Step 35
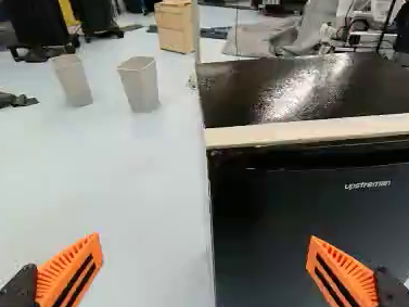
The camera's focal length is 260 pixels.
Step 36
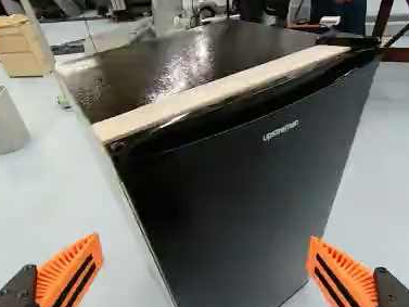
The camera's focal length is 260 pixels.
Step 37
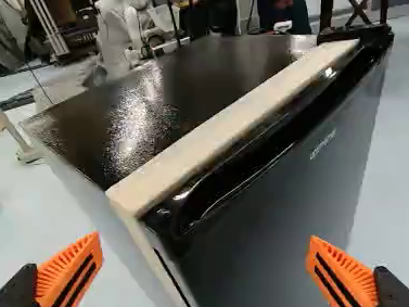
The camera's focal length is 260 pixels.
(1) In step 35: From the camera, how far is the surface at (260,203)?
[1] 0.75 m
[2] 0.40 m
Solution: [2] 0.40 m
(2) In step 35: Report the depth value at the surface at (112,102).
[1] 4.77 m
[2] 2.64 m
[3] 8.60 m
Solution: [2] 2.64 m
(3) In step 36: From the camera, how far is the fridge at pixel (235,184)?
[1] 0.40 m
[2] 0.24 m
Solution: [1] 0.40 m
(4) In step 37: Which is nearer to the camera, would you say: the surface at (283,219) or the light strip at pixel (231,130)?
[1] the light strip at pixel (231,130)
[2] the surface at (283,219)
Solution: [1] the light strip at pixel (231,130)
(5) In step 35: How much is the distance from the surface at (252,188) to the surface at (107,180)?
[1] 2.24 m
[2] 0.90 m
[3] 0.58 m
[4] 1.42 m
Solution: [4] 1.42 m
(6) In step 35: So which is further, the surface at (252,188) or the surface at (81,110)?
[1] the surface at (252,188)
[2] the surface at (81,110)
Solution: [2] the surface at (81,110)
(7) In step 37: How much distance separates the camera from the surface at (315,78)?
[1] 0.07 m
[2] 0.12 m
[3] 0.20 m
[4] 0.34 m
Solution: [4] 0.34 m
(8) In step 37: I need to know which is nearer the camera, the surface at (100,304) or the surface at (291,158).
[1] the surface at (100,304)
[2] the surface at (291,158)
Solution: [2] the surface at (291,158)
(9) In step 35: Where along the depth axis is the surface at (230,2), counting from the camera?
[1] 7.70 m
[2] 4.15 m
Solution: [1] 7.70 m
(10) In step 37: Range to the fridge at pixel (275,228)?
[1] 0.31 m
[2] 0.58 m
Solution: [1] 0.31 m
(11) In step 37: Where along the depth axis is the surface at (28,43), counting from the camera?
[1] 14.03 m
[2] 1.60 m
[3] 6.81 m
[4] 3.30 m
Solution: [3] 6.81 m
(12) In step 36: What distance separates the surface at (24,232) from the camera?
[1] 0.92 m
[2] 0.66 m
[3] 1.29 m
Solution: [3] 1.29 m
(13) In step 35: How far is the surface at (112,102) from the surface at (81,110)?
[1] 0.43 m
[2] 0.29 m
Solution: [2] 0.29 m
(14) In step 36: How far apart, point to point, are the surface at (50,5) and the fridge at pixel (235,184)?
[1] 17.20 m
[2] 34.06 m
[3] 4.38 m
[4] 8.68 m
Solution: [4] 8.68 m
